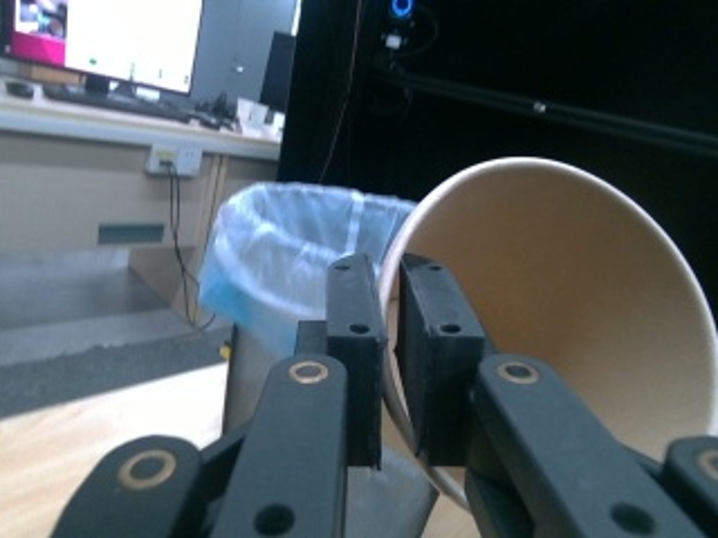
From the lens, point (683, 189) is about 1036mm away.
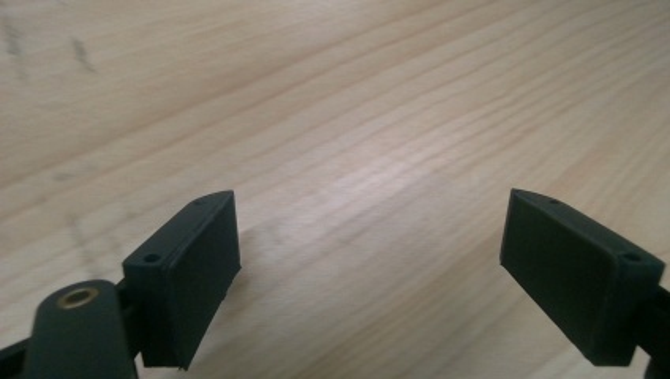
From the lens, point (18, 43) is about 135mm away.
